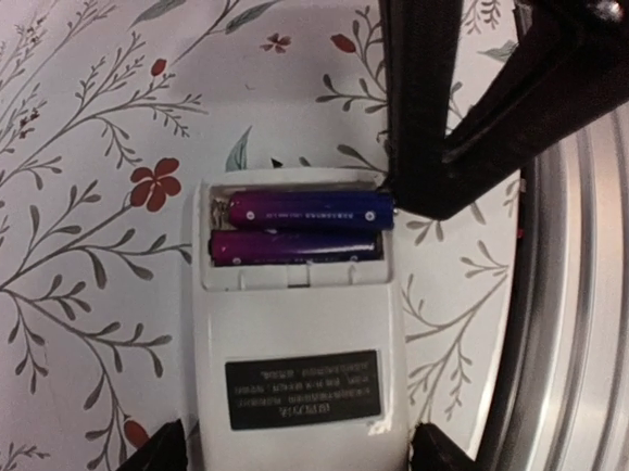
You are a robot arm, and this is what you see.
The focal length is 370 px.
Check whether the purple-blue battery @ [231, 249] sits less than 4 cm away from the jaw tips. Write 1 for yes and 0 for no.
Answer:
0
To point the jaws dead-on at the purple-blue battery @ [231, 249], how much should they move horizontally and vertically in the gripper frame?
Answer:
Move 1.7 cm left and 4.9 cm up.
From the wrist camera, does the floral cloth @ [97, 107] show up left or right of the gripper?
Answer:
I'd say left.
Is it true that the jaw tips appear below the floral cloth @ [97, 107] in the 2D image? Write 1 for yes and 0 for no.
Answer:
1.
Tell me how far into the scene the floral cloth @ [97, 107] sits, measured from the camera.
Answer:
11.4 cm.
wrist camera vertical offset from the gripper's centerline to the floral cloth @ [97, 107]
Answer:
That's 8.7 cm up, gripper frame.
